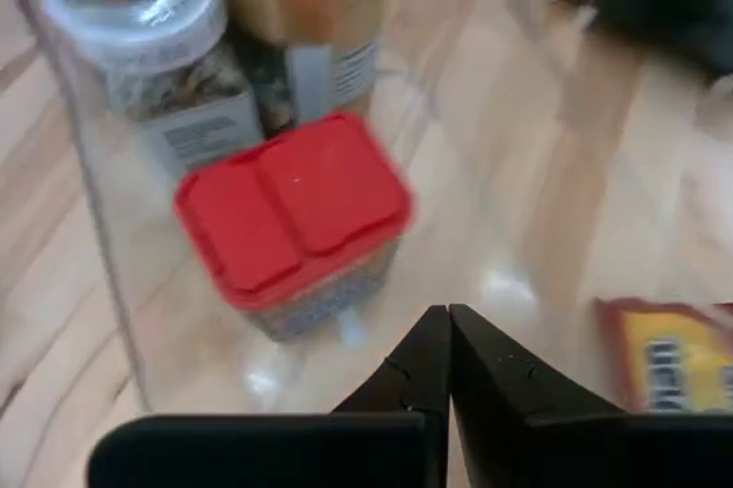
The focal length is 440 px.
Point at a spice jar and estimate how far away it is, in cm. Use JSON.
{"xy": [158, 52], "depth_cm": 12.5}
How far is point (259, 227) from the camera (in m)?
0.123
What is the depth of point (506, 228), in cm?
23.4
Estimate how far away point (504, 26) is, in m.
0.283
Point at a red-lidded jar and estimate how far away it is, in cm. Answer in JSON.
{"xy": [293, 210], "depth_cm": 12.6}
